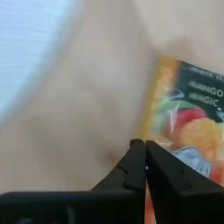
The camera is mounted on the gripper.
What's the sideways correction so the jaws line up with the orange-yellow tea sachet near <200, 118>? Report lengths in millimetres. 35 mm to the right.
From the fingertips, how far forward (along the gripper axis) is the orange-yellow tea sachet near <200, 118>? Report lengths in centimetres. Approximately 2.0 cm.
